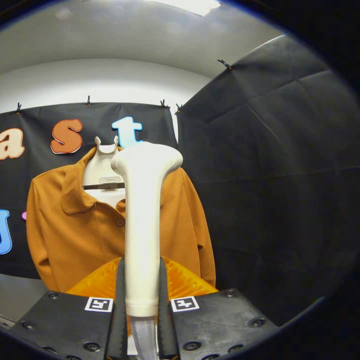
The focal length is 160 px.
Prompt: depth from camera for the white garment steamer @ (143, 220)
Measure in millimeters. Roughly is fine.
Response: 124 millimeters

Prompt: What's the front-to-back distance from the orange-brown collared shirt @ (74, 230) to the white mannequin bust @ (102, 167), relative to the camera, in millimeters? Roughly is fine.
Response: 78 millimeters

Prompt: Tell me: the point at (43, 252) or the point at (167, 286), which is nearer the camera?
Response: The point at (167, 286)

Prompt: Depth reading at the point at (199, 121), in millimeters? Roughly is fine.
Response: 1020 millimeters

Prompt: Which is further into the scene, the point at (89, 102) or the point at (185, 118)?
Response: The point at (185, 118)

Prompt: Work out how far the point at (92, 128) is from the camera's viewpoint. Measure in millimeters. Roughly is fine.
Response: 860 millimeters

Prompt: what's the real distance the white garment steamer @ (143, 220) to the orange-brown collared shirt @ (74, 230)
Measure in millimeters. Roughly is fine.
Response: 246 millimeters

